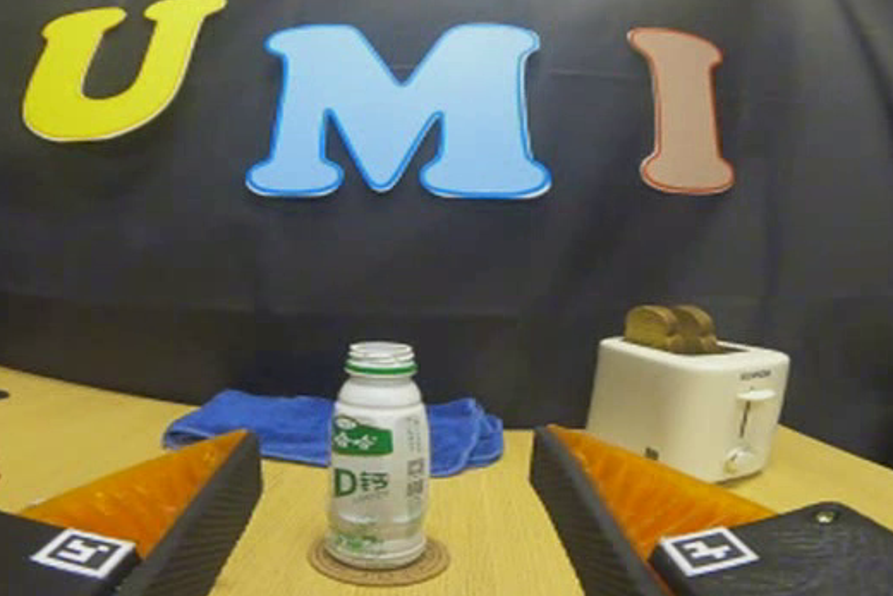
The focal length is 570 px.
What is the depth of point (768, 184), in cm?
57.2
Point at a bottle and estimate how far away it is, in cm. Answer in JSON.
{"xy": [382, 430], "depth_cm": 30.5}
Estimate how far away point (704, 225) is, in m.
0.59
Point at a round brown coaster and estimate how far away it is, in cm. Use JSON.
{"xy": [435, 559], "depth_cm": 32.3}
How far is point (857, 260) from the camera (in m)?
0.54
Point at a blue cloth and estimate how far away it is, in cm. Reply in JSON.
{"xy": [291, 421], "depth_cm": 58.8}
